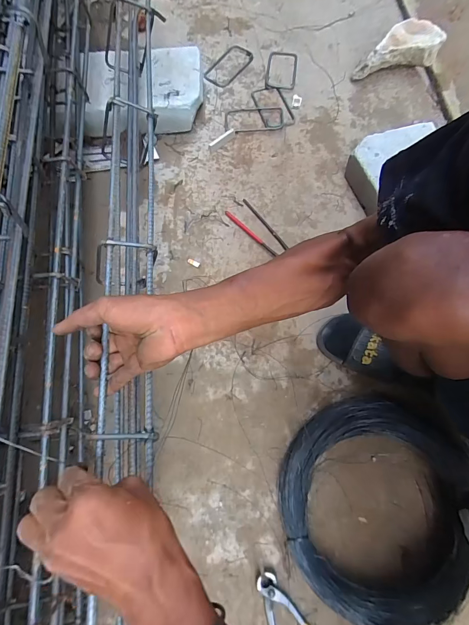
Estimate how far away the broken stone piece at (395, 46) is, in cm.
82.3
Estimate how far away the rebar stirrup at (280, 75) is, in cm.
88.4
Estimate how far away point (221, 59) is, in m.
0.887
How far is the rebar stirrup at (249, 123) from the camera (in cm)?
82.1
